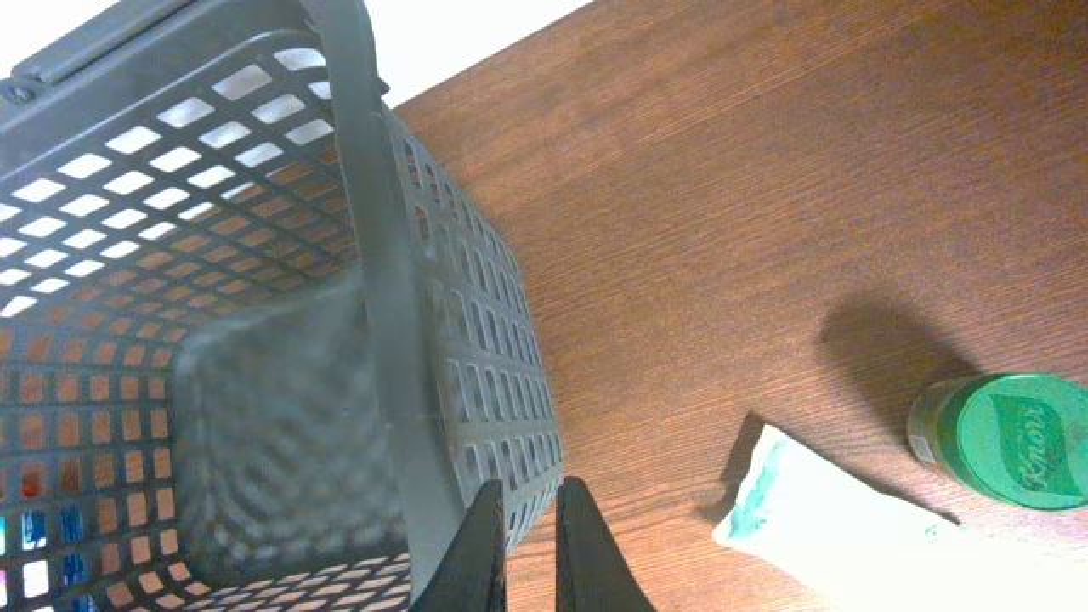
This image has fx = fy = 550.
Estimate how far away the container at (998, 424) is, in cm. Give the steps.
Actual size ≈ 6.0 cm
Edge pixels: (997, 374), (997, 498)
Size in the image = 498 − 374 = 124 px
Depth = focal length × actual size ÷ size in the image = 550 × 6.0 ÷ 124 = 26.6 cm
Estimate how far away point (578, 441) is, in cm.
41.8
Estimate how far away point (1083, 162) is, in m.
0.345
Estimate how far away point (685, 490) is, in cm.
39.0
